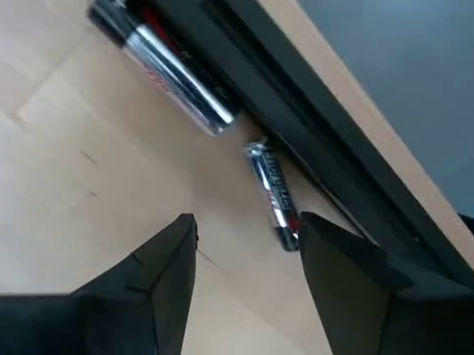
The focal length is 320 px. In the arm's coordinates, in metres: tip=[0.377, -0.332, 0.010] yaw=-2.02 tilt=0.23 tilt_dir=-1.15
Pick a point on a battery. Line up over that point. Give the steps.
Battery: pixel (264, 162)
Going straight down, the gripper lands at: (242, 221)
Gap right in the image ≈ 0.006 m
Gap up in the image ≈ 0.023 m
Image right, in the arm's axes = (cos(yaw), sin(yaw)) = (cos(-2.02), sin(-2.02)) = (-0.434, -0.901)
Image up, in the arm's axes = (-sin(yaw), cos(yaw)) = (0.901, -0.434)
Move = gap right × image right + gap up × image up = 0.006 × (-0.434, -0.901) + 0.023 × (0.901, -0.434) = (0.018, -0.015) m
Goal = tip + move = (0.377, -0.332) + (0.018, -0.015) = (0.395, -0.347) m
Distance to move = √(0.018² + (-0.015)²) = 0.023 m
Already lined up (within 0.02 m)? 0.023 ≥ 0.02, so no
